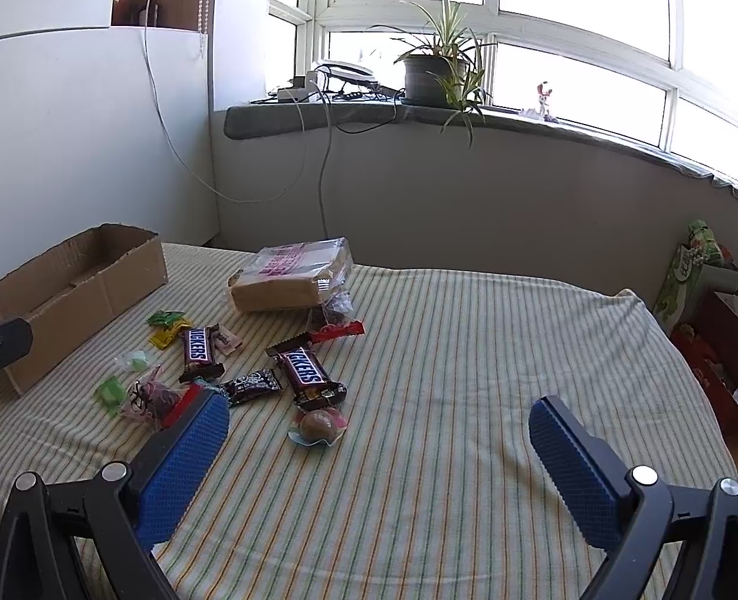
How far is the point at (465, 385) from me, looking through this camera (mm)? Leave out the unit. 280
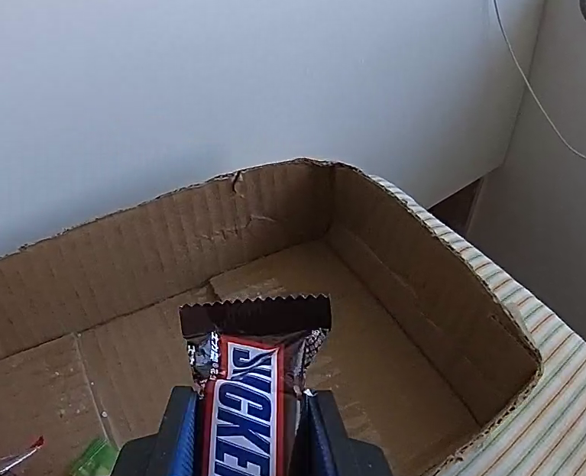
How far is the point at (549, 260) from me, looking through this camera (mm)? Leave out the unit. 600
